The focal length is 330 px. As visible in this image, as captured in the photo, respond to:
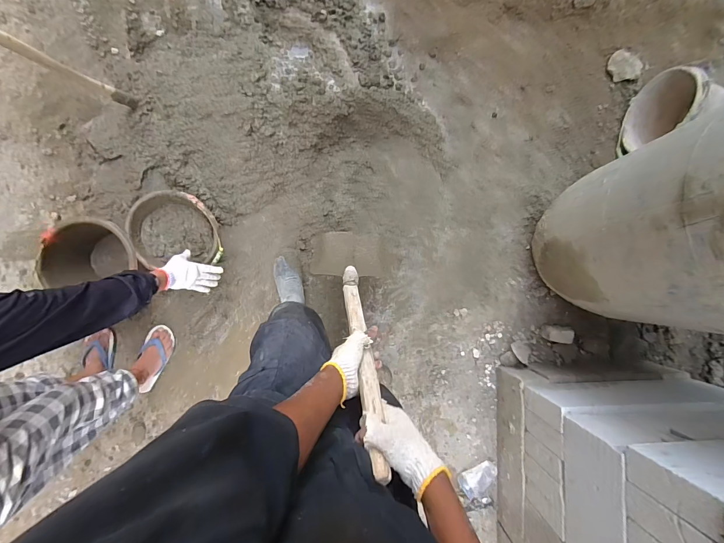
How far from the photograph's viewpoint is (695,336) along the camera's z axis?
4.187 feet

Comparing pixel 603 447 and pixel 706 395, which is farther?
pixel 706 395

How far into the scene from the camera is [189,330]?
4.141 feet

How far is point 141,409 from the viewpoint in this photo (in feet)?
4.167

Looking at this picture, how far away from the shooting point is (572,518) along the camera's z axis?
89.3 centimetres

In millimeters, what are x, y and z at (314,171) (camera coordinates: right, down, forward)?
(-181, -380, 1270)

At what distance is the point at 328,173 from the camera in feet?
4.213

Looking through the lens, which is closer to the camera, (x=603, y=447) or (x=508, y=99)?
(x=603, y=447)

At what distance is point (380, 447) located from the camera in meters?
0.443

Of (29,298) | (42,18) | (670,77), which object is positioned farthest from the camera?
(42,18)

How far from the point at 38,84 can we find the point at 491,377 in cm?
203.7

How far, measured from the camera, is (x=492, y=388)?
1301 mm

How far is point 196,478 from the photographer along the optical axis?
0.221m

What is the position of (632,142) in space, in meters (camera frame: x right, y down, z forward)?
(1.039, -0.496, 1.283)

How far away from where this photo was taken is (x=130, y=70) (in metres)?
1.224

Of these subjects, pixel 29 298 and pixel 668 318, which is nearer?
pixel 29 298

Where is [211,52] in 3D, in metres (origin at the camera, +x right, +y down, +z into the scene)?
(-0.529, -0.771, 1.175)

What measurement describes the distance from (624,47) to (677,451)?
4.789 feet

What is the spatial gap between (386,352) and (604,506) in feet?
2.401

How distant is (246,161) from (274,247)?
325 mm

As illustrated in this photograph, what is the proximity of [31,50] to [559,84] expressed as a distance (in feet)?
5.611

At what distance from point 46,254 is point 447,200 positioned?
134.6 centimetres

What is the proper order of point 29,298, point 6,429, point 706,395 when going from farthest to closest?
point 706,395 > point 6,429 > point 29,298
